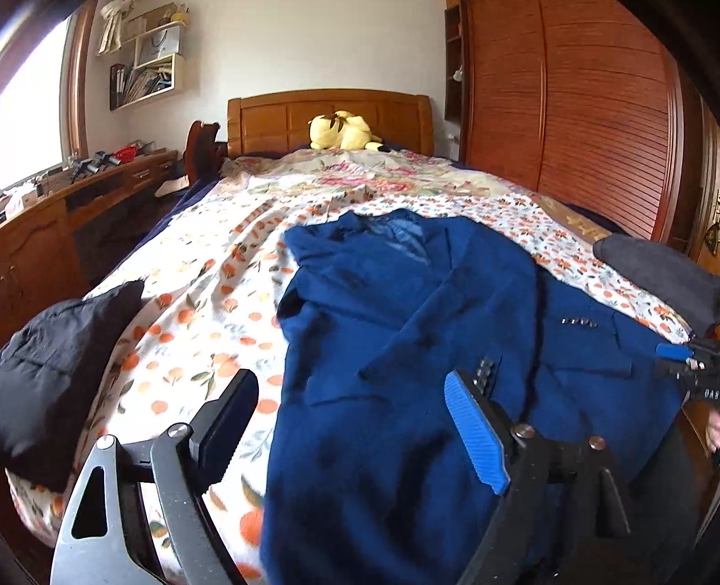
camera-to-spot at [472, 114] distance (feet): 4.7
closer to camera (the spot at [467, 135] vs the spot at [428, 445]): spot at [428, 445]
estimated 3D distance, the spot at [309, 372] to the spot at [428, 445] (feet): 0.4
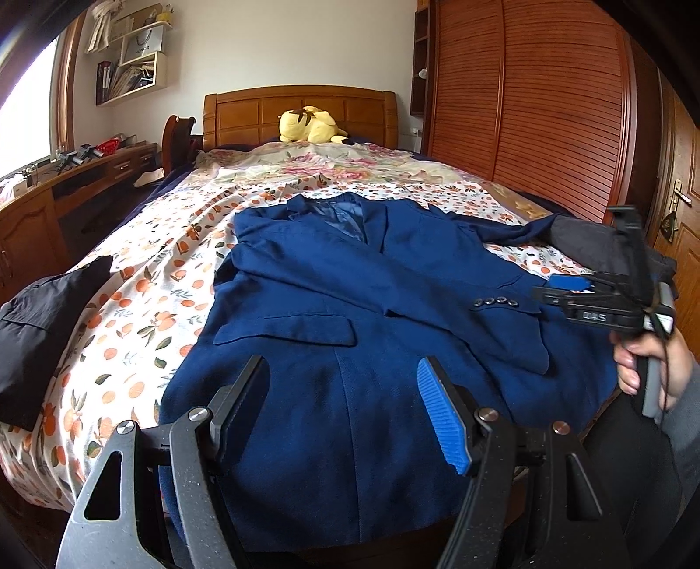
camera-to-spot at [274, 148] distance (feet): 4.6
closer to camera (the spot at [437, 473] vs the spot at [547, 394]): spot at [437, 473]
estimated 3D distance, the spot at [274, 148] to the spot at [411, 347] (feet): 5.1
